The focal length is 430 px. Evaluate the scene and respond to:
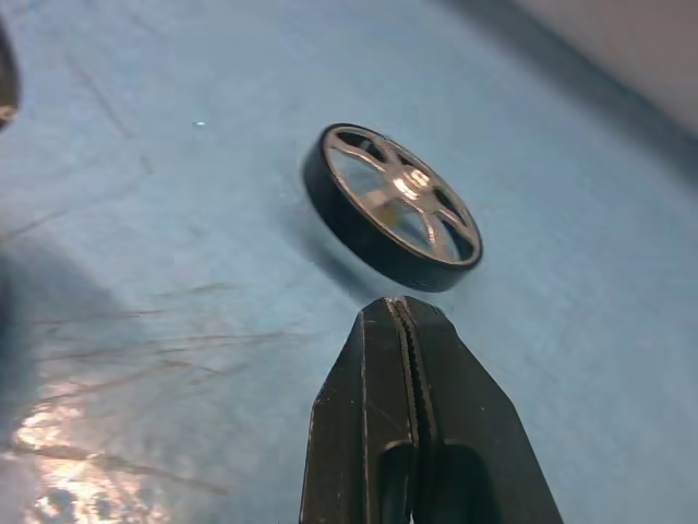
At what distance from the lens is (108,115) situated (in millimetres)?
185

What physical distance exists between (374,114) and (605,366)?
0.186m

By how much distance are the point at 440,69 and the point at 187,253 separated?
0.254m

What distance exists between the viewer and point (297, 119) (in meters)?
0.231

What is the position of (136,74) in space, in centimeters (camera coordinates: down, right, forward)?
(-9.0, -10.0, 20.4)

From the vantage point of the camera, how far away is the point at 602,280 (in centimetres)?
25.3

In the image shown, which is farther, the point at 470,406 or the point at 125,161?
the point at 125,161

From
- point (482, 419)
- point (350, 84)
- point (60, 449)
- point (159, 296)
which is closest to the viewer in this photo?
point (482, 419)

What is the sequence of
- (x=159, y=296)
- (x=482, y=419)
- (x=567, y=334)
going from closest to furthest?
(x=482, y=419), (x=159, y=296), (x=567, y=334)

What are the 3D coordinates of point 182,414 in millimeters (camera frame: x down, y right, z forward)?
(46, -49, 129)

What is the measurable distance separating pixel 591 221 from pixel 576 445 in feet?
0.533

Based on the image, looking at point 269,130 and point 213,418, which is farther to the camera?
point 269,130

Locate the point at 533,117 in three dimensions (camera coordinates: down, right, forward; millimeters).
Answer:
(-116, 149, 340)

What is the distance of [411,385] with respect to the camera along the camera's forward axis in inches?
2.67

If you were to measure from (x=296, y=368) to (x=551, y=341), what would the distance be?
0.131 metres

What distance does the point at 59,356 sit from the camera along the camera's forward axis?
12.5cm

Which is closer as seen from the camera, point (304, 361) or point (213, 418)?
point (213, 418)

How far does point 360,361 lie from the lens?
74mm

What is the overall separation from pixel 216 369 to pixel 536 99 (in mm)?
348

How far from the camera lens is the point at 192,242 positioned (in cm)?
16.4

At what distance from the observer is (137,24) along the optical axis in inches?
8.84

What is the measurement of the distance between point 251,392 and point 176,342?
0.097 feet

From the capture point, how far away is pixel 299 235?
0.186 meters
